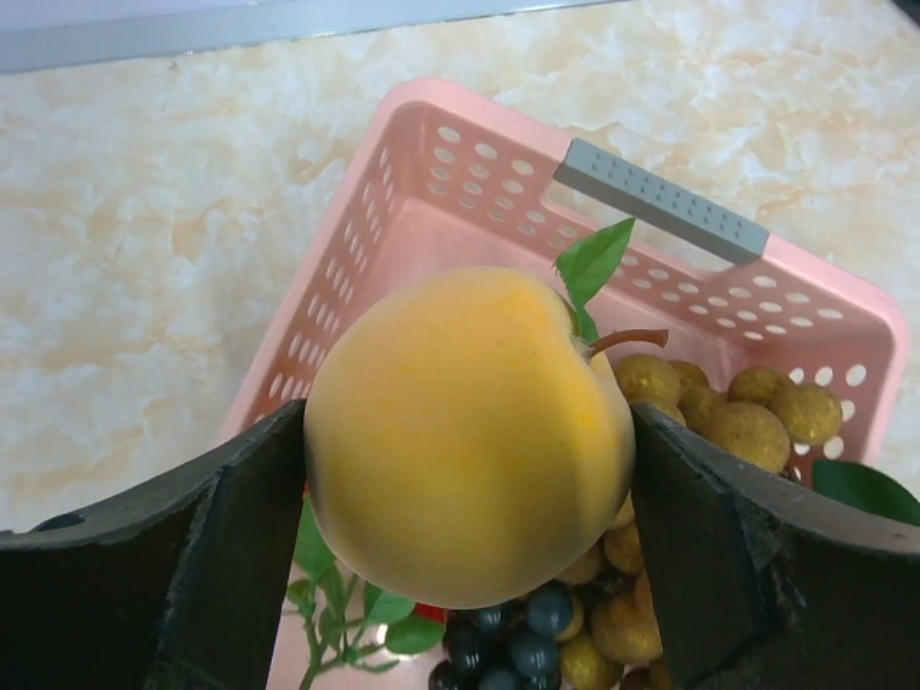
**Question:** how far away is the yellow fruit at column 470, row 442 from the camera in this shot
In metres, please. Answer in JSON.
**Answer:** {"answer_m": 0.106}

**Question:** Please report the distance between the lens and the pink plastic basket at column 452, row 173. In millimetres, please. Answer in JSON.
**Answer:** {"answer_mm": 235}

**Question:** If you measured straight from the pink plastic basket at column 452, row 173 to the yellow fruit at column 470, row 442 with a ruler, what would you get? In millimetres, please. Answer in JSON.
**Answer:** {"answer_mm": 157}

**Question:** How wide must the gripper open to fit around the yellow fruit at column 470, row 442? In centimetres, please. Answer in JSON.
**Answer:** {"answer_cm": 7.1}

